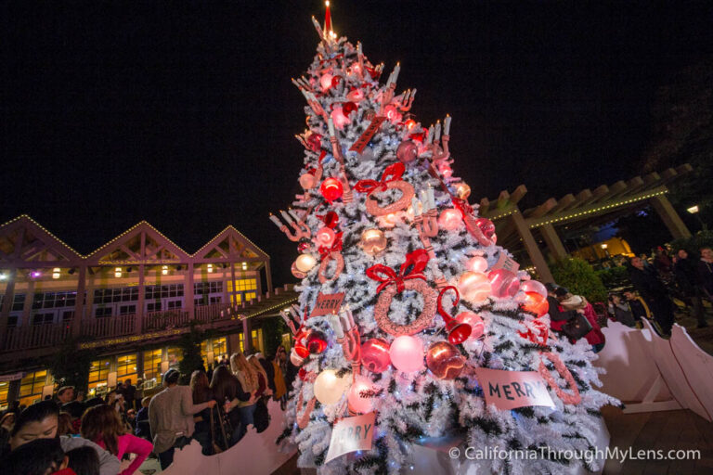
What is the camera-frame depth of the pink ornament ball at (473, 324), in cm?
203.5
